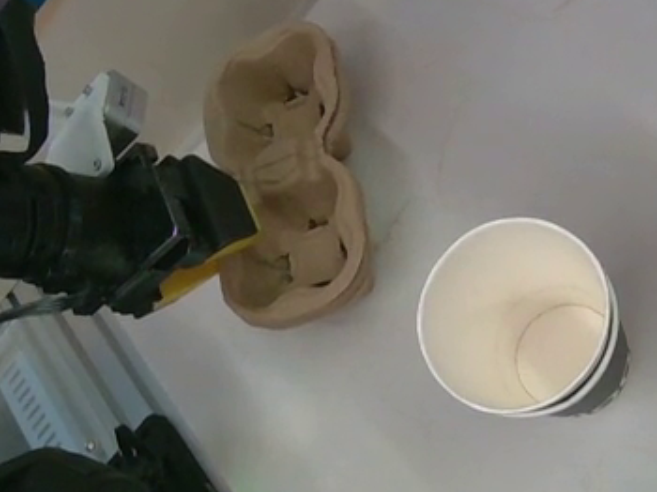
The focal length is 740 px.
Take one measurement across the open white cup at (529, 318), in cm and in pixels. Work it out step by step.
Actual size ≈ 9.1 cm
Opposite edges: (417, 318), (620, 318)
Size in the image = 620 − 417 = 203 px
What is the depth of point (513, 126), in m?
0.487
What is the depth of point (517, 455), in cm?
43.9
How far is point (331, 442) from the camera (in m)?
0.493
